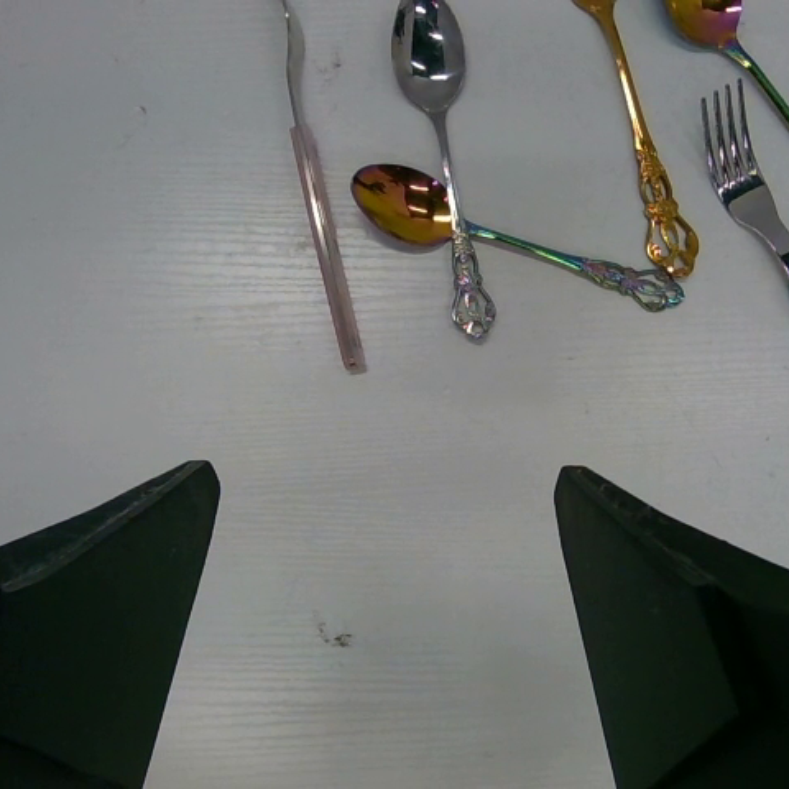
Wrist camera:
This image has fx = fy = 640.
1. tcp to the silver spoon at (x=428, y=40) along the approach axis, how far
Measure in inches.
About 9.1 inches
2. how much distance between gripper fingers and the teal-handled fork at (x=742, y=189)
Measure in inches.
About 10.2 inches
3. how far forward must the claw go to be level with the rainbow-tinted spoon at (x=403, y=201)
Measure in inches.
About 6.8 inches
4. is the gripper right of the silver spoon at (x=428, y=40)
No
